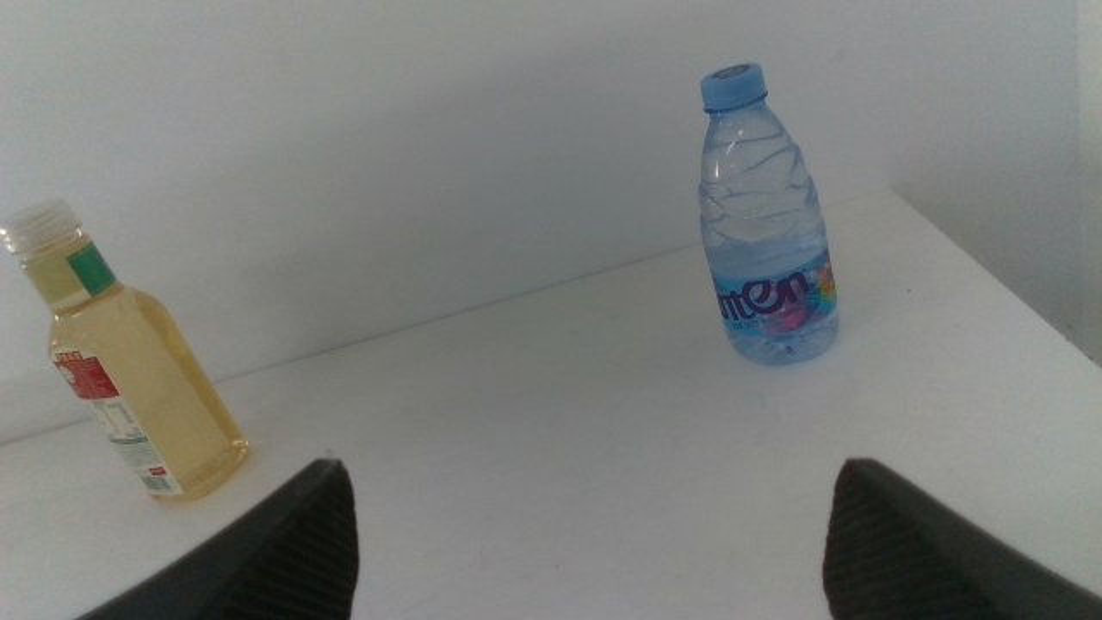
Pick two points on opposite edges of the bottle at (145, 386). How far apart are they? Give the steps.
Real size ≈ 20.7 cm
Endpoints: (21, 212), (217, 487)
Apparent size = √((217 − 21)² + (487 − 212)²) = 338 px
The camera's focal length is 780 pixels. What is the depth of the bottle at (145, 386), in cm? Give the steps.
Depth = focal length × real size ÷ apparent size = 780 × 20.7 ÷ 338 = 47.8 cm
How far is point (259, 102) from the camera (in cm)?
58.7
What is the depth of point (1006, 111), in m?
0.568
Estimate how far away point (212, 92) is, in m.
0.585
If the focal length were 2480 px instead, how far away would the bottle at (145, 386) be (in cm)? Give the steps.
Depth = focal length × real size ÷ apparent size = 2480 × 20.7 ÷ 338 = 151.9 cm
